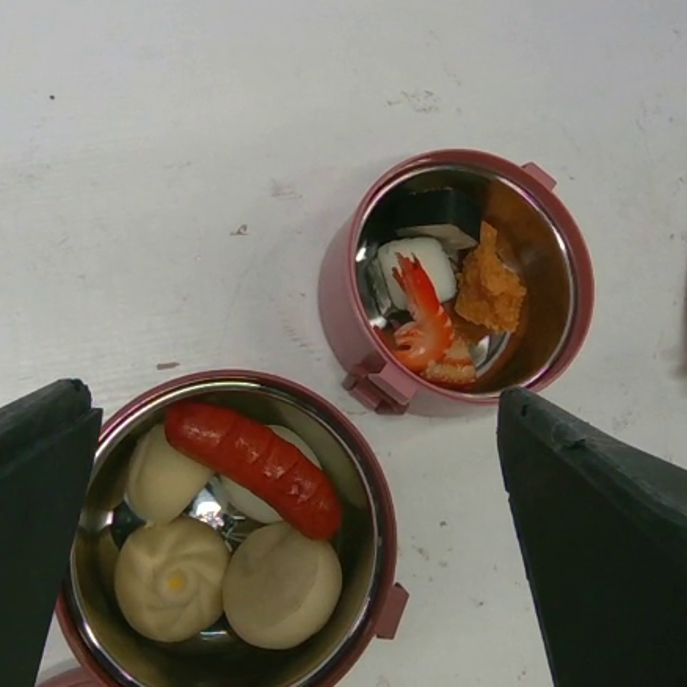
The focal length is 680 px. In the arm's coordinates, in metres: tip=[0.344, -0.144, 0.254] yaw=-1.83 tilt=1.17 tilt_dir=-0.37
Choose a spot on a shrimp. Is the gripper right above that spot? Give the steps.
Shrimp: pixel (424, 338)
Spot straight below the gripper: (220, 449)
Error right in the picture ≈ 0.118 m
Error up in the picture ≈ 0.070 m
Picture right, in the arm's axes = (cos(yaw), sin(yaw)) = (cos(-1.83), sin(-1.83)) = (-0.256, -0.967)
Picture up, in the arm's axes = (-sin(yaw), cos(yaw)) = (0.967, -0.256)
Move = error right × picture right + error up × picture up = 0.118 × (-0.256, -0.967) + 0.070 × (0.967, -0.256) = (0.037, -0.132) m
New position = tip + move = (0.344, -0.144) + (0.037, -0.132) = (0.381, -0.276) m
Length of the move = √(0.037² + (-0.132)²) = 0.137 m
Lined up (within 0.02 m)? 0.137 ≥ 0.02, so no
